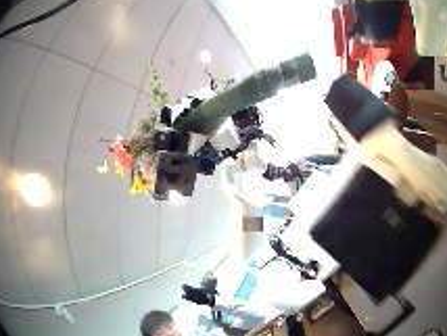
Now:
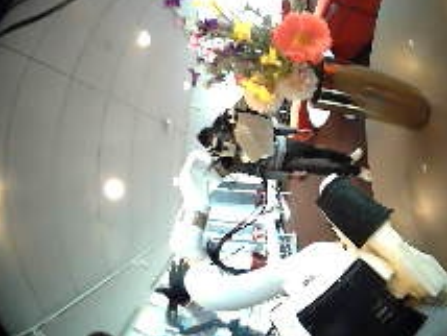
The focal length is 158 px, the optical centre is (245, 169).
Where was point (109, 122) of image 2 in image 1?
hidden
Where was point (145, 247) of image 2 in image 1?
[197, 251]
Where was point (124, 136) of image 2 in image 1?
hidden
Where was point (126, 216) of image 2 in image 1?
[185, 220]
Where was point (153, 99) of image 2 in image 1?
hidden
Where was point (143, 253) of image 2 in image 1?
[194, 257]
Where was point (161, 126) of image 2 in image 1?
hidden
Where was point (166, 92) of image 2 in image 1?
hidden
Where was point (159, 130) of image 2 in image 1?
hidden
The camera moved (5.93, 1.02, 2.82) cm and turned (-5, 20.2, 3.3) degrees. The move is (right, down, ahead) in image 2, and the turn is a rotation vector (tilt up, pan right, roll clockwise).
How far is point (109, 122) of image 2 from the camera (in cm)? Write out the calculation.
Same point in image 1: hidden, so can't triangulate
Estimated depth ≈ 155.5 cm
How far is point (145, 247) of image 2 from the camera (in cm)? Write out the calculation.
Same point in image 1: (197, 251)
Lens distortion: too large to triangulate
Estimated depth ≈ 218.6 cm
